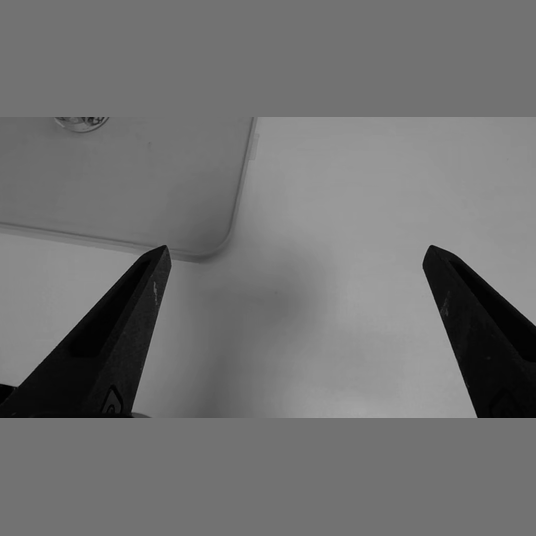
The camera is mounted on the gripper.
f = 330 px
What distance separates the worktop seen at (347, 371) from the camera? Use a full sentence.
The range from the camera to the worktop seen at (347, 371) is 28.2 cm.
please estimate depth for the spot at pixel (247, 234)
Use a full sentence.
The spot at pixel (247, 234) lies at roughly 31.7 cm from the camera.
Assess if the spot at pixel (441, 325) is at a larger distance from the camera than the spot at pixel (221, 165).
No
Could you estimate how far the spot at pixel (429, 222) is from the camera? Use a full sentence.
The distance between the lens and the spot at pixel (429, 222) is 30.8 cm.
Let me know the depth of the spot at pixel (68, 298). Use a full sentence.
In camera coordinates, the spot at pixel (68, 298) has a depth of 31.4 cm.
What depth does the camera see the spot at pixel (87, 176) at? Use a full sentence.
Measured from the camera, the spot at pixel (87, 176) is 34.0 cm away.
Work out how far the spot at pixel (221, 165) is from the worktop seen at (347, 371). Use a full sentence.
The spot at pixel (221, 165) and the worktop seen at (347, 371) are 22.8 cm apart.
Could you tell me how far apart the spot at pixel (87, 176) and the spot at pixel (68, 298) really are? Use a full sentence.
Going straight from the spot at pixel (87, 176) to the spot at pixel (68, 298) covers 12.6 cm.
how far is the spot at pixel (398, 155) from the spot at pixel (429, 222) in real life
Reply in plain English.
Straight-line distance, the spot at pixel (429, 222) to the spot at pixel (398, 155): 7.4 cm.
